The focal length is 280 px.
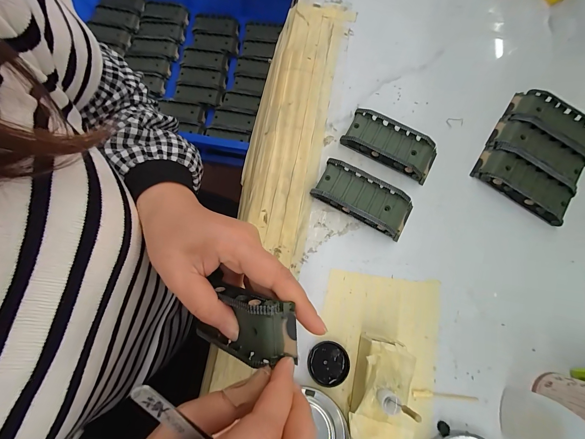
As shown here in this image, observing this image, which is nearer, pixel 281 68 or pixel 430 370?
pixel 430 370

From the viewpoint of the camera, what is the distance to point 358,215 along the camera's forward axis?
0.272 meters

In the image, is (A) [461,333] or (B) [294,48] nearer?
(A) [461,333]

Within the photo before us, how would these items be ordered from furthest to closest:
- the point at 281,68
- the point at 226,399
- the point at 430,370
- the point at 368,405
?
the point at 281,68, the point at 430,370, the point at 368,405, the point at 226,399

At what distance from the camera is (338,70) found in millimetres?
330

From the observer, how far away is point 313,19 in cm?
34.8

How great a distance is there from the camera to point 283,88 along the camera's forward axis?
31.5cm

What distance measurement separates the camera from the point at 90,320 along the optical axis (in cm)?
17.6

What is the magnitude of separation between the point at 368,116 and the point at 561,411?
0.974ft

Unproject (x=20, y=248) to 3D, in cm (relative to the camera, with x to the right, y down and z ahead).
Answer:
(-14.5, 1.6, 14.9)

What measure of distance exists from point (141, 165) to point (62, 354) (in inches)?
5.56

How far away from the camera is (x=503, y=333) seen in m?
0.266

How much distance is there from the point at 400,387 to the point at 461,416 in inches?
3.12

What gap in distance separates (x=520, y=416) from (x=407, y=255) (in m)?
0.155

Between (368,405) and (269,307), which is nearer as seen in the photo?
(269,307)

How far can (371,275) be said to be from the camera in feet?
0.890

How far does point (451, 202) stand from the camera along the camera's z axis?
298mm

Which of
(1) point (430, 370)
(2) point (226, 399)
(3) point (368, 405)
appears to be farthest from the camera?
(1) point (430, 370)

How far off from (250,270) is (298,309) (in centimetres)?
3.9

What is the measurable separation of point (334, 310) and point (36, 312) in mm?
214

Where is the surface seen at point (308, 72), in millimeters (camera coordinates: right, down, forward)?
(18, -167, 319)

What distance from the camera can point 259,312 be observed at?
0.173 m

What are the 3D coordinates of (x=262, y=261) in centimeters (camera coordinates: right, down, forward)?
(-1.9, 2.7, 17.8)
